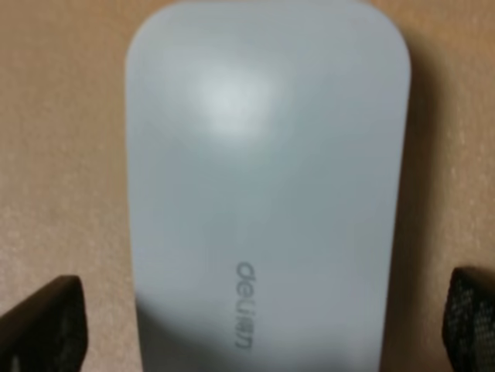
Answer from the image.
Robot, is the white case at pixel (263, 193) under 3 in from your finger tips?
Yes
